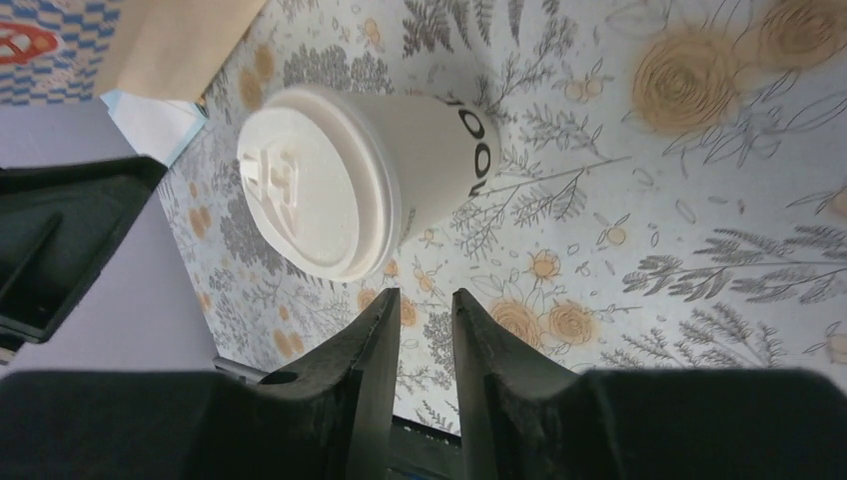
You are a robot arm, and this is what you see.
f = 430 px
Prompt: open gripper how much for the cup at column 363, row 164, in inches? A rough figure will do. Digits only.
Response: 3

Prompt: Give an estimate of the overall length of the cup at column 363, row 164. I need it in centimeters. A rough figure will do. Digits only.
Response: 12

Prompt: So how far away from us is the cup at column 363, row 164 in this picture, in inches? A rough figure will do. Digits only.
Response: 6

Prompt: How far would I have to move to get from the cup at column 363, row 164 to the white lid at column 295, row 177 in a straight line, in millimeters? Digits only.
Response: 40

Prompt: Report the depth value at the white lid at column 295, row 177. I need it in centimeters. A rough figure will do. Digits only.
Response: 19

